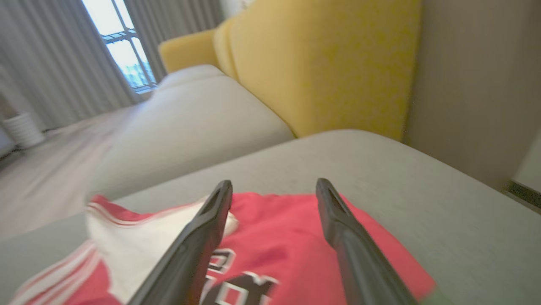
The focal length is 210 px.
### How far apart are pixel (x=407, y=63) and the red cloth at pixel (x=274, y=237) in real space, point to point? Tell me briefly.
approx 55.6 centimeters

### Give the depth of pixel (x=252, y=37) relative to the camera. Answer in a sentence.
It's about 78.0 centimeters away.

### the depth at the red cloth at pixel (x=274, y=237)? Answer in a sentence.
That's 18.1 centimeters.

### Distance of pixel (x=246, y=38) relative to pixel (x=262, y=227)? Tell me briefly.
Looks like 90.9 centimeters.

### Distance of pixel (x=305, y=76) from the lens? Tell me briefly.
About 48.3 centimeters.

### How far is pixel (x=294, y=18) to pixel (x=305, y=76)? Answer in a sentence.
It comes to 12.1 centimeters.

### Assess if pixel (x=262, y=227) is at a larger distance from the camera than pixel (x=282, y=39). Yes or no?
no

### Along the viewing direction, how far away is pixel (x=407, y=63)? Answer in a sentence.
It's about 49.8 centimeters away.

